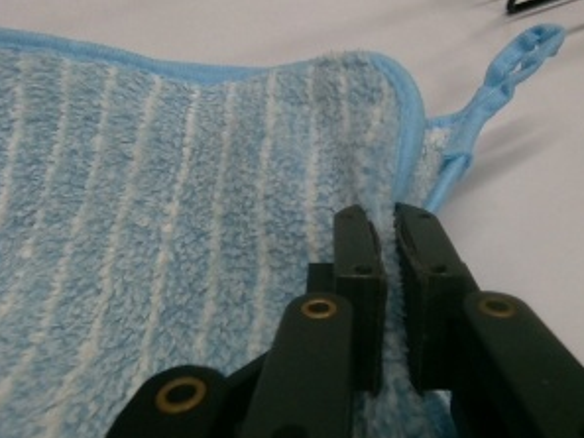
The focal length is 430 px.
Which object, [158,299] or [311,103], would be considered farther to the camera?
[311,103]

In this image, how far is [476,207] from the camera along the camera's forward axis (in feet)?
0.50

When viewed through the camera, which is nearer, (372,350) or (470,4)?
(372,350)

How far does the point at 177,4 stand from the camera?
0.708ft

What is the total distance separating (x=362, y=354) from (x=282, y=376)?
2.3 cm

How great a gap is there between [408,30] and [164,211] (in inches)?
6.04

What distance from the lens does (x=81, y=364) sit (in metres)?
0.10

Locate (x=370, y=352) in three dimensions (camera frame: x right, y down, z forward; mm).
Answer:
(14, 24, 75)

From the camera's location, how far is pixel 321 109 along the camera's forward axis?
0.14m

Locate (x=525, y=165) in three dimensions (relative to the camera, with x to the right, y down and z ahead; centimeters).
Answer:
(9.4, -2.1, 16.2)

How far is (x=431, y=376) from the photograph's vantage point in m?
0.07

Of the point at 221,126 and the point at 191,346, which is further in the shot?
the point at 221,126

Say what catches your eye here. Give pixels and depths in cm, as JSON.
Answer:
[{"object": "blue towel", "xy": [118, 205], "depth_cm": 12.6}]

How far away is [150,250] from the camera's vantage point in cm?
11.9

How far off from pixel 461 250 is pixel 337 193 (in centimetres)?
5.9

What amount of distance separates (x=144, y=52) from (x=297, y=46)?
0.07 meters

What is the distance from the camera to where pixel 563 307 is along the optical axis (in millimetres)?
132

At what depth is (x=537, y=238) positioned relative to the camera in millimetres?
145
